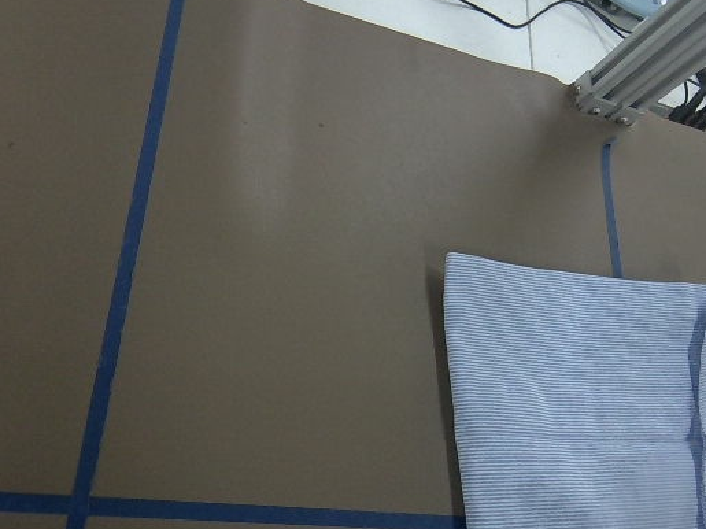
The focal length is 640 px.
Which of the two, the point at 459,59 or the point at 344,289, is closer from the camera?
the point at 344,289

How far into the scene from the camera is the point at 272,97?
490 mm

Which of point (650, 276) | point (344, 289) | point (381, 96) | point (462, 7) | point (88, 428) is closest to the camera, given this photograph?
point (88, 428)

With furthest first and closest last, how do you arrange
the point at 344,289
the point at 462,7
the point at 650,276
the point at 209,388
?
the point at 462,7, the point at 650,276, the point at 344,289, the point at 209,388

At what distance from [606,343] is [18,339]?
42.6cm

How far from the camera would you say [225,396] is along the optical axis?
39.7 cm

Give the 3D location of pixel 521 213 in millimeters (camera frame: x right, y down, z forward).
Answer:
(143, -44, 540)

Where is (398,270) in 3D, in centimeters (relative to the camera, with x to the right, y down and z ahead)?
(3.4, 0.5, 47.5)

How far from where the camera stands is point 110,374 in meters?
0.38

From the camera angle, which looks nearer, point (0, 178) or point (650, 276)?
point (0, 178)

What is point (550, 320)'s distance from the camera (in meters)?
0.50

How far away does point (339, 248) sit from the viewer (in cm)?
46.4

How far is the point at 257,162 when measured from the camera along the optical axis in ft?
1.53

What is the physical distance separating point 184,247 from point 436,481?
9.07 inches

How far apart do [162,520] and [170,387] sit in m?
0.08

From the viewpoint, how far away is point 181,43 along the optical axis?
0.48m

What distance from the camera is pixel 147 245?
1.360 feet

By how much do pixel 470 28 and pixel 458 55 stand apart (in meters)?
0.20

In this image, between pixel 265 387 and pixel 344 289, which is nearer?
pixel 265 387

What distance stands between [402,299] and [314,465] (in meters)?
0.14

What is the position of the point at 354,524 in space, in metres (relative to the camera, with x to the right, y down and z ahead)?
(0.001, 0.163, 0.396)

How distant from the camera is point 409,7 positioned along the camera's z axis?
0.73m

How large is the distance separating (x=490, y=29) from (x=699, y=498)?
0.55m
